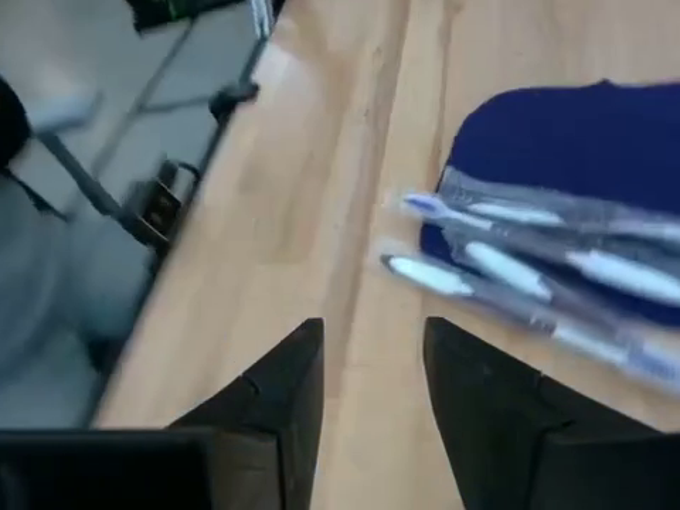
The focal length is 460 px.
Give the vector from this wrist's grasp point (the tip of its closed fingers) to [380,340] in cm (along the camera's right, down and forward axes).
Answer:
(1.8, 3.5, 17.9)

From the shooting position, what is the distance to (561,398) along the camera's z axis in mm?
67

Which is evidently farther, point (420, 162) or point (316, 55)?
point (316, 55)

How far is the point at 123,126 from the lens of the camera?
2.429 meters

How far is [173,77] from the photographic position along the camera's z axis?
8.462ft

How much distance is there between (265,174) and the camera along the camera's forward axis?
0.422 meters

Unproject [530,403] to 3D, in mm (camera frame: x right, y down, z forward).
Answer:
(27, 21, 65)

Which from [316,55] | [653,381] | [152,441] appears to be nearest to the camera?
[152,441]

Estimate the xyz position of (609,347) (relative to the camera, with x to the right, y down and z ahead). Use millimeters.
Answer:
(142, 49, 242)

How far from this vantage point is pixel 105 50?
2950 mm

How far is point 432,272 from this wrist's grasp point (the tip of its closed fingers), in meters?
0.200

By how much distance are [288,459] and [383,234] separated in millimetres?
281

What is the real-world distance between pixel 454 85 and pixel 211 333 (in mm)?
293

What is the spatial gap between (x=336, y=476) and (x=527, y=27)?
0.406 meters

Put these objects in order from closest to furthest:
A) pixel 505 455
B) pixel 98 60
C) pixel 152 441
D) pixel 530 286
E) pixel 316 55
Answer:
pixel 152 441 < pixel 505 455 < pixel 530 286 < pixel 316 55 < pixel 98 60

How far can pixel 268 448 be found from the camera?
5.2 cm

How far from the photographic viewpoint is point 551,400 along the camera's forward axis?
0.066m

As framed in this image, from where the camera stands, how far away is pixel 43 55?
2.822m

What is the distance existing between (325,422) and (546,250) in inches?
6.59

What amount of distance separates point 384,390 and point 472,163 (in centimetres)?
18.1

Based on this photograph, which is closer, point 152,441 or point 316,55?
point 152,441

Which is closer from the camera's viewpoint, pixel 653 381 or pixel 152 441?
pixel 152 441

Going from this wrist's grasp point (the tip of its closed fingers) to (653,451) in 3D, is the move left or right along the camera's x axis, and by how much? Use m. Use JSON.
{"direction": "right", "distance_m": 0.021}

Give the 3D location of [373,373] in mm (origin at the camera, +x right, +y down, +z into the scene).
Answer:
(20, 72, 277)

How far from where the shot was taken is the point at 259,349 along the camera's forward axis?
31.5cm

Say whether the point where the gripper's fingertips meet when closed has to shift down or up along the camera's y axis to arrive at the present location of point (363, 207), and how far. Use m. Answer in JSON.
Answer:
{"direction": "up", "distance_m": 0.056}

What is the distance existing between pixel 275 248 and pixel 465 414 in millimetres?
295
